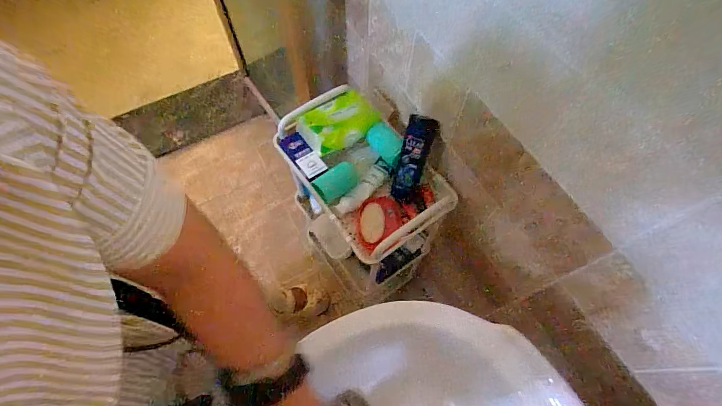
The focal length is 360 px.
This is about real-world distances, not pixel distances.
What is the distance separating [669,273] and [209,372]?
2.313 feet

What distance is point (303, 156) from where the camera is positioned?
785mm

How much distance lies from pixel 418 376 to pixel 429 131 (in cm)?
44.4

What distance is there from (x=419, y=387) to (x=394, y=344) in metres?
0.069

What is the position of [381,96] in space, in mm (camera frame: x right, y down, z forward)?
(45, -234, 784)

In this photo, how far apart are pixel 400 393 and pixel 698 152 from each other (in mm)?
585

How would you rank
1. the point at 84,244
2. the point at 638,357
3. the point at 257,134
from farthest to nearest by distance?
the point at 257,134 → the point at 638,357 → the point at 84,244

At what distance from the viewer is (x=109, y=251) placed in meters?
0.251

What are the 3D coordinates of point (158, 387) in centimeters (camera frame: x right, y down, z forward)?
(-19.7, 17.9, 34.9)

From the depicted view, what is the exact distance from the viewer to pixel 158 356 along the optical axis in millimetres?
352

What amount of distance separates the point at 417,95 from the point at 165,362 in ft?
2.155

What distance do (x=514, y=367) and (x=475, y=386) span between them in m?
0.061

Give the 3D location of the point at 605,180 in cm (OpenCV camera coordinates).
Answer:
(44.0, -4.0, 64.5)

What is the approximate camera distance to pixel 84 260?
24.2 cm

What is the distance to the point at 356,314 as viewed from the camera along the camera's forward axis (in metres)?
0.560

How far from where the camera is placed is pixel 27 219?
20.5 centimetres

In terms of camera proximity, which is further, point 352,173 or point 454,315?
point 352,173

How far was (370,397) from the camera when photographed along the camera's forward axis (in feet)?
1.751

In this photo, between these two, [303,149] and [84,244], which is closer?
[84,244]

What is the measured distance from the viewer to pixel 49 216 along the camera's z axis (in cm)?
21.2

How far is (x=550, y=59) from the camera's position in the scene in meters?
0.537

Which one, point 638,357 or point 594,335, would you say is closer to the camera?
point 638,357

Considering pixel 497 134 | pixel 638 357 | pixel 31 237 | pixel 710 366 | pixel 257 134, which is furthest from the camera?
pixel 257 134
